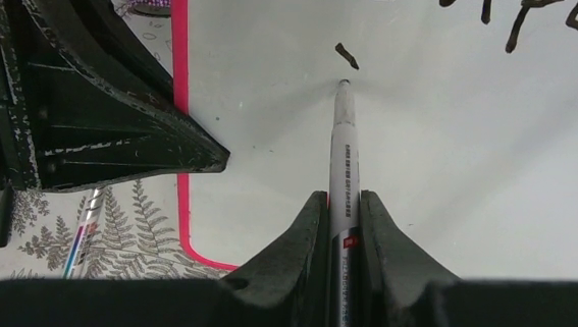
Tell me if the point at (123, 251) is nearer to the camera than 20 cm. No
Tell me if the point at (364, 112) is nearer to the camera than 40 cm. Yes
Tell me if the point at (316, 57) is nearer to the camera than 40 cm. Yes
Tell me if the point at (393, 32) is nearer to the camera than 26 cm. Yes
Tell me if the point at (94, 21) is nearer to the camera than 32 cm. Yes
